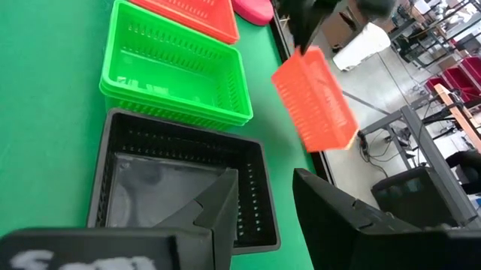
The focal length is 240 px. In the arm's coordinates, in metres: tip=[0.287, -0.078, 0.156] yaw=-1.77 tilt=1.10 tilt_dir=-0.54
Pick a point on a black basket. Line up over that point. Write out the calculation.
Black basket: at (180, 180)
Where the gripper would land: (154, 246)
Error right in the picture ≈ 0.010 m
Error up in the picture ≈ 0.065 m
Picture right, in the arm's axes = (cos(yaw), sin(yaw)) = (cos(-1.77), sin(-1.77)) = (-0.198, -0.980)
Picture up, in the arm's axes = (-sin(yaw), cos(yaw)) = (0.980, -0.198)
Move = error right × picture right + error up × picture up = 0.010 × (-0.198, -0.980) + 0.065 × (0.980, -0.198) = (0.062, -0.023) m
Goal = tip + move = (0.287, -0.078) + (0.062, -0.023) = (0.349, -0.101) m
Length of the move = √(0.062² + (-0.023)²) = 0.066 m
Already lined up (within 0.02 m)? 0.066 ≥ 0.02, so no
